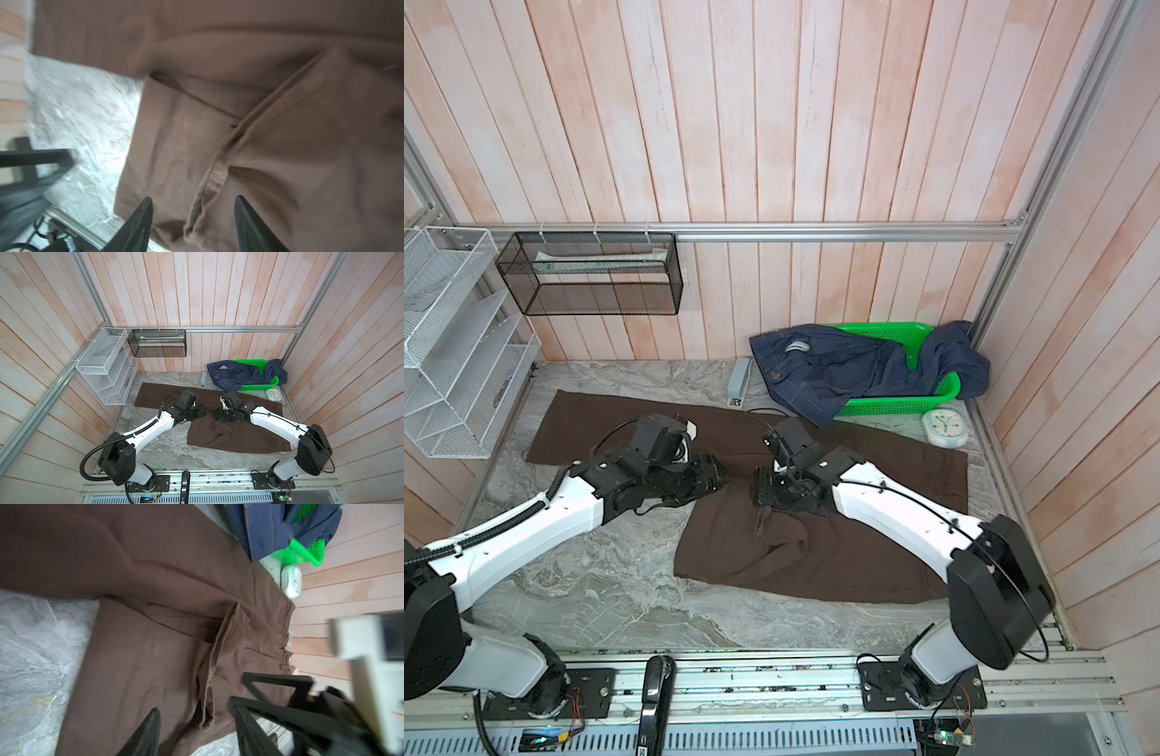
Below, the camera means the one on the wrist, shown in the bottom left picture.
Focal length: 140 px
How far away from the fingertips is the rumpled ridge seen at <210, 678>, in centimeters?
11.7 cm
